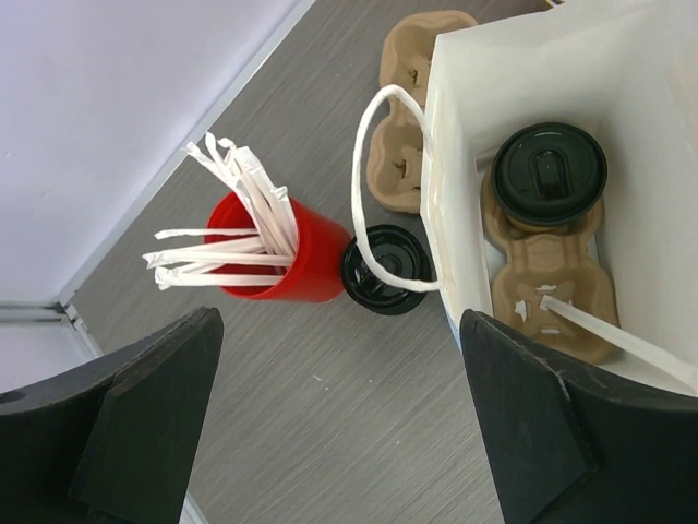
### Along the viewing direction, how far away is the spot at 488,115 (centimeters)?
33.9 cm, roughly.

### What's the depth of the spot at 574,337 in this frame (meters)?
The depth is 0.409 m.

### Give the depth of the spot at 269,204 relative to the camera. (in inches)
Around 15.7 in.

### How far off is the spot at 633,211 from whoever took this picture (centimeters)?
Depth: 32.6 cm.

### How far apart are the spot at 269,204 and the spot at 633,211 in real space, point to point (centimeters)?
roughly 30.1 cm

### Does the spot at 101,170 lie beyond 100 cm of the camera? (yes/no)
no

